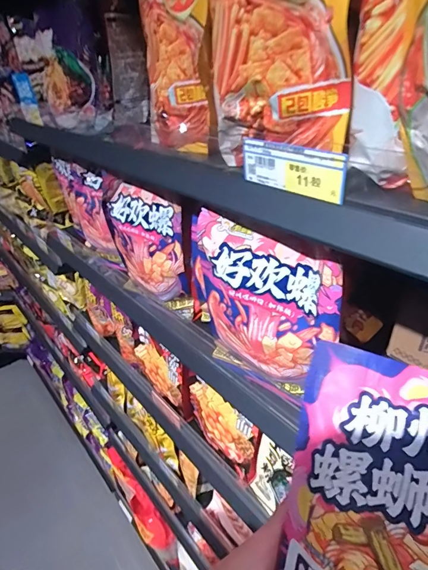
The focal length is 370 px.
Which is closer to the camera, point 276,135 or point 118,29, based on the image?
point 276,135

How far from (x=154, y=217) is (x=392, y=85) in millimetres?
358

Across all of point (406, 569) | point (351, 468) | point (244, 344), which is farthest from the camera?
point (244, 344)

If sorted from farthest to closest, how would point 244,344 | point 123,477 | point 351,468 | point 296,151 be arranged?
point 123,477 → point 244,344 → point 296,151 → point 351,468

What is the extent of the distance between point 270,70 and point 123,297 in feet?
1.937

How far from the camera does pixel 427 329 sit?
0.463m

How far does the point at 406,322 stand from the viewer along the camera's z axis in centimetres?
47.8

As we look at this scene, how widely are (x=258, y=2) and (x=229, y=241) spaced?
0.675 ft

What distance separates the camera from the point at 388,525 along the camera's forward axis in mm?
196

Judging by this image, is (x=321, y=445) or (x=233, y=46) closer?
(x=321, y=445)

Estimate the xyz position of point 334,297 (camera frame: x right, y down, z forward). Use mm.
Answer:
(107, 11, 327)

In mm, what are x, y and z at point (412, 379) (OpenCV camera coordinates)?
(112, 53, 207)

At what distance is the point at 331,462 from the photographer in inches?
8.59

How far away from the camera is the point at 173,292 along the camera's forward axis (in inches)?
22.91

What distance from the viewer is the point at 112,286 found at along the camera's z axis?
31.47 inches

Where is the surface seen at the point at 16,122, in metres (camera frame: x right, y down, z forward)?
(-0.398, -0.327, 0.738)

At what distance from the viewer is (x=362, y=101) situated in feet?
0.835

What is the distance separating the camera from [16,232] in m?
1.289

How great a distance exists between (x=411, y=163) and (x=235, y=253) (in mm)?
187

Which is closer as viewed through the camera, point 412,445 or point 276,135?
point 412,445

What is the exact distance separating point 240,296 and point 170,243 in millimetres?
177

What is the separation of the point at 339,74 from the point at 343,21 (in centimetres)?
3.1

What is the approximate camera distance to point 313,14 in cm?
25.0
